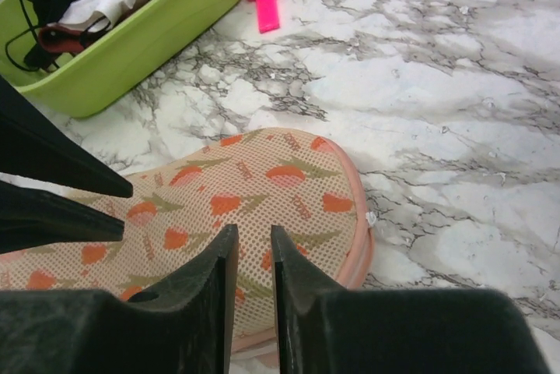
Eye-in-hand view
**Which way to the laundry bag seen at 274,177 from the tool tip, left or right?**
right

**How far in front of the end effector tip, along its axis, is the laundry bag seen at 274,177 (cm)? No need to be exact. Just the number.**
8

